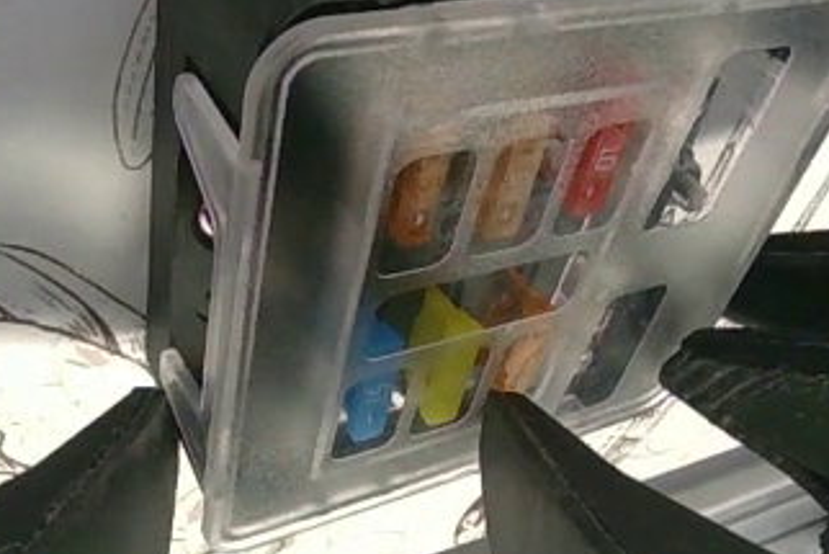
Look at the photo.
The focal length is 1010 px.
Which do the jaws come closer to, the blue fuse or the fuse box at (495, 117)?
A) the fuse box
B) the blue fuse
B) the blue fuse
